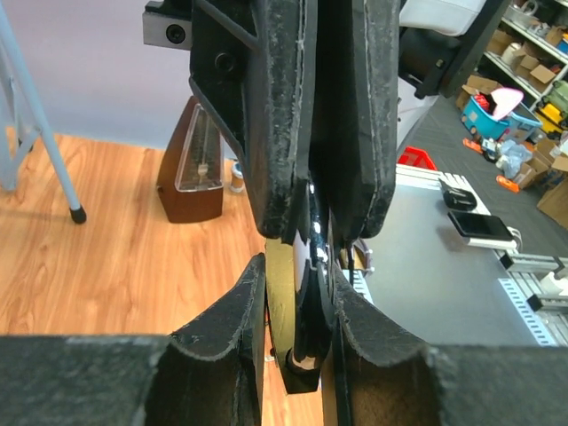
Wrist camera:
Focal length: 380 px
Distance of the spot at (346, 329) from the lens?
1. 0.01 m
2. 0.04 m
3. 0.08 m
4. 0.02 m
3.
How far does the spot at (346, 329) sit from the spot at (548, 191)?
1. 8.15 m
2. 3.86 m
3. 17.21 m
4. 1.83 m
2.
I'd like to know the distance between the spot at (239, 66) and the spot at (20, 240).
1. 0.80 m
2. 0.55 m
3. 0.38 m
2.
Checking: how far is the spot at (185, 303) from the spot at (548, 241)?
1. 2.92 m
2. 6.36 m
1.
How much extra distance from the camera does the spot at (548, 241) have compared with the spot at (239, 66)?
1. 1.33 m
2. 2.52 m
2.
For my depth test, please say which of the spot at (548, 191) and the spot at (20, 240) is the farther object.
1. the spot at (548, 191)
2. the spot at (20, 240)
1.
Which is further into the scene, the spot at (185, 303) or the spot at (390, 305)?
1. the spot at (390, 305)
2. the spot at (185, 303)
1.
